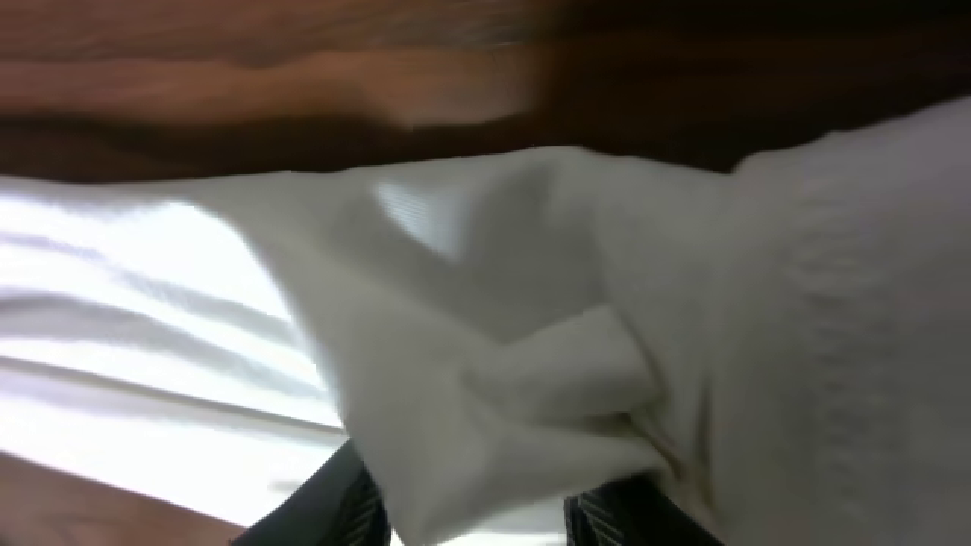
depth of the cloth near (x=410, y=287)
Answer in a sentence.
Answer:
I'd say 9.4 centimeters.
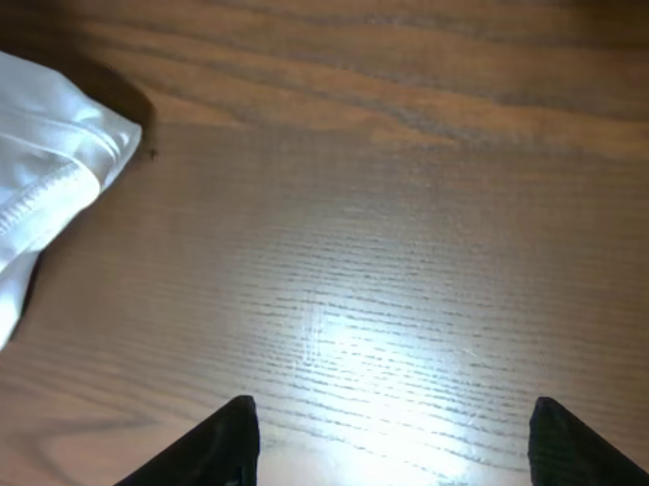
depth of the cloth near (x=34, y=148)
Answer in a sentence.
Answer:
I'd say 24.1 centimeters.
